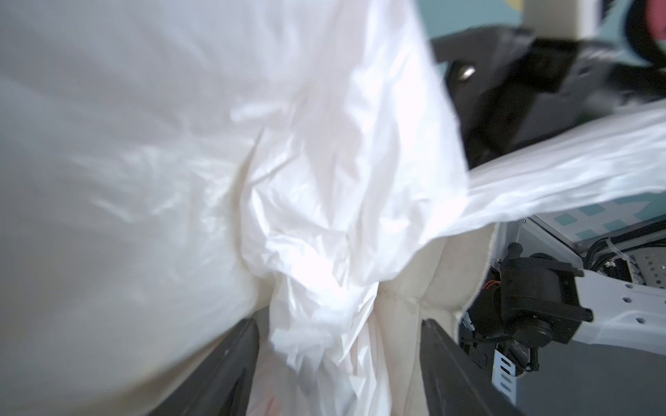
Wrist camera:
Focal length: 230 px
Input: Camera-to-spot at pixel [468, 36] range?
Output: 4.3 inches or so.
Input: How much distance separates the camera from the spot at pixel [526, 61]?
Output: Around 4.4 inches.
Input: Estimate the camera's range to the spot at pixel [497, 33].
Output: It's about 4.2 inches away.
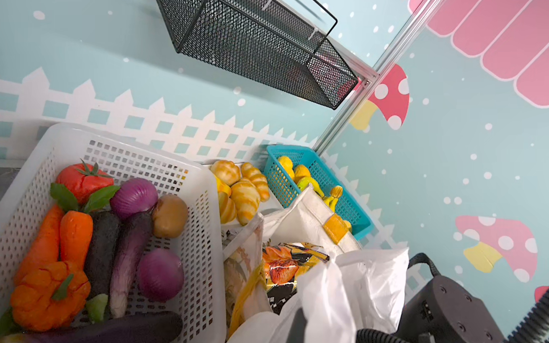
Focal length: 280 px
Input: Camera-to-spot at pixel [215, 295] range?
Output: 16.9 inches or so.
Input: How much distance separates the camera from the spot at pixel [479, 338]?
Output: Around 7.0 inches.
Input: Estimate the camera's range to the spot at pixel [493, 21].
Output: It's about 26.0 inches away.
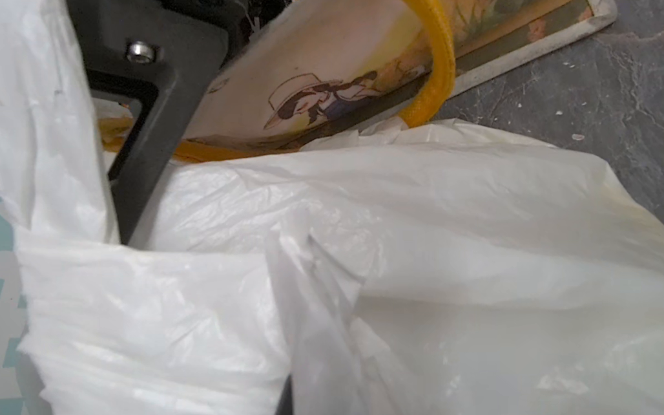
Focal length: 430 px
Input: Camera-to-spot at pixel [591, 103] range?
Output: 10.6 inches or so.
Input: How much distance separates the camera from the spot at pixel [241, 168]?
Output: Around 5.5 inches.
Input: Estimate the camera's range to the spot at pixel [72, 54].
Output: It's about 3.7 inches away.
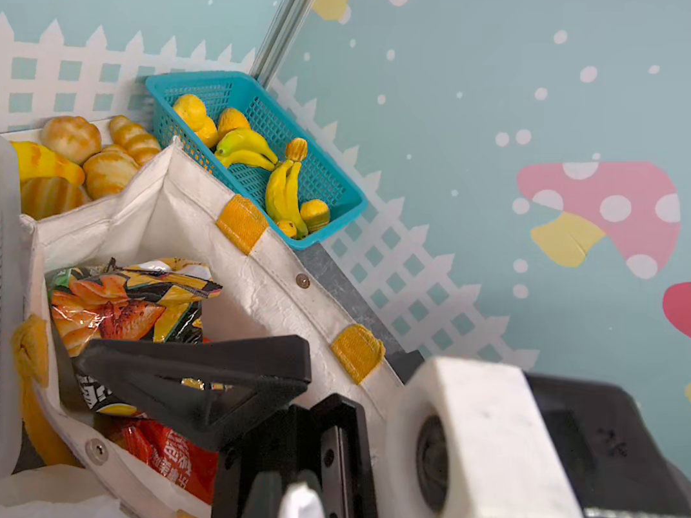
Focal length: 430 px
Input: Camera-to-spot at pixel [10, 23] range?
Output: 18.1 inches or so.
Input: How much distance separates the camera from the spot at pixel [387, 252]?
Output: Around 31.4 inches.
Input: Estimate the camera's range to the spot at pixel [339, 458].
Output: It's about 6.1 inches away.
